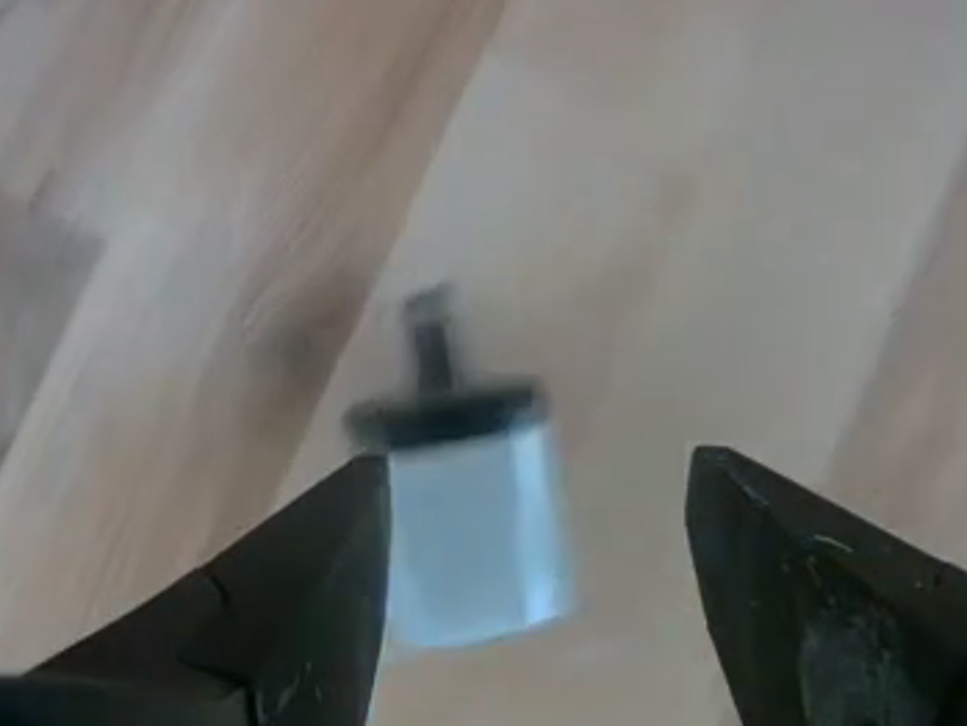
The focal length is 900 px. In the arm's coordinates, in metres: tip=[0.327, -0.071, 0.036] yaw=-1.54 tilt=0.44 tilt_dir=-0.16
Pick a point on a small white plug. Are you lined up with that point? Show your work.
Small white plug: pixel (469, 533)
Spot straight below the gripper: (529, 472)
Gap right in the image ≈ -0.008 m
Gap up in the image ≈ -0.009 m
Image right, in the arm's axes = (cos(yaw), sin(yaw)) = (cos(-1.54), sin(-1.54)) = (0.031, -1.000)
Image up, in the arm's axes = (-sin(yaw), cos(yaw)) = (1.000, 0.031)
Move = gap right · image right + gap up · image up = -0.008 · (0.031, -1.000) + (-0.009) · (1.000, 0.031) = (-0.009, 0.008) m
Goal = tip + move = (0.327, -0.071) + (-0.009, 0.008) = (0.318, -0.063) m
Distance to move = √((-0.009)² + 0.008²) = 0.012 m
Lined up (within 0.02 m)? 0.012 < 0.02, so yes
